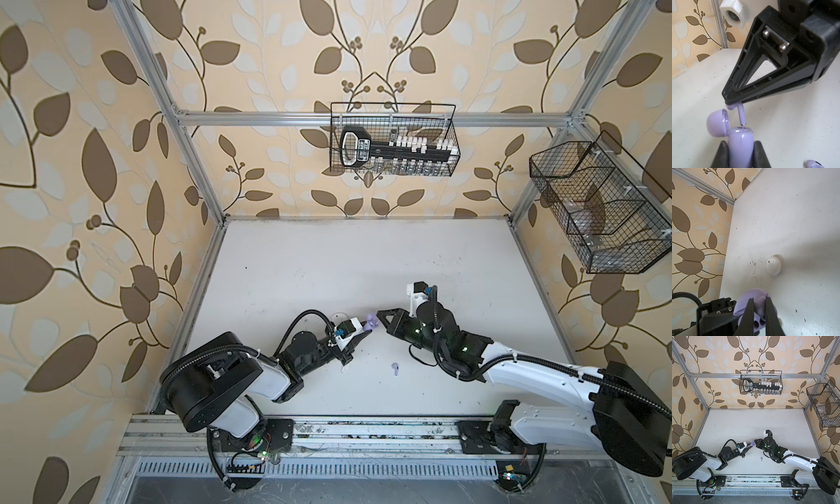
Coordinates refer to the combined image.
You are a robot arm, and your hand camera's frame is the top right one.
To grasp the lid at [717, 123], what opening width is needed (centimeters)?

Approximately 2.0 centimeters.

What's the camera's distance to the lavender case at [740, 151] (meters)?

Approximately 0.080 meters.

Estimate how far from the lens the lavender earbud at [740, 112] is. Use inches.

Approximately 4.5 inches.

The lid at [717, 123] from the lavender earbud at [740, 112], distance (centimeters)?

Approximately 2.6 centimeters.

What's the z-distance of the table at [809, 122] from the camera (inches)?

Approximately 9.8 inches.

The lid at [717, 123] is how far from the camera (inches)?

Approximately 3.9 inches.

